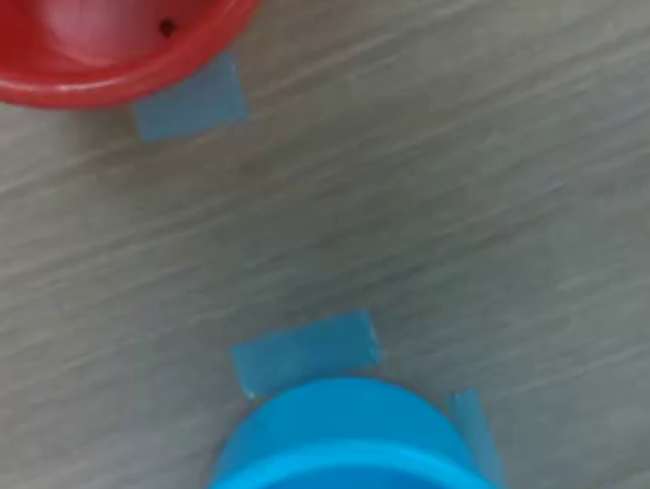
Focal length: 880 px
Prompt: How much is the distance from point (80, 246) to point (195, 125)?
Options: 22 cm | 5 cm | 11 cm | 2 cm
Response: 5 cm

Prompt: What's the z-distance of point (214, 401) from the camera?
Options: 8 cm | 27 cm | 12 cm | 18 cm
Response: 27 cm

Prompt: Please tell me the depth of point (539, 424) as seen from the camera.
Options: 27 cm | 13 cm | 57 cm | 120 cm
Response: 27 cm

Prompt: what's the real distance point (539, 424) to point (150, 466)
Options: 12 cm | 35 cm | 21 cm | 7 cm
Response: 12 cm

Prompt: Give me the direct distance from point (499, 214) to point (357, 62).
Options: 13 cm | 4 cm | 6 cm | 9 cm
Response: 6 cm

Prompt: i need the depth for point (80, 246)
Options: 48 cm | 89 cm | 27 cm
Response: 27 cm

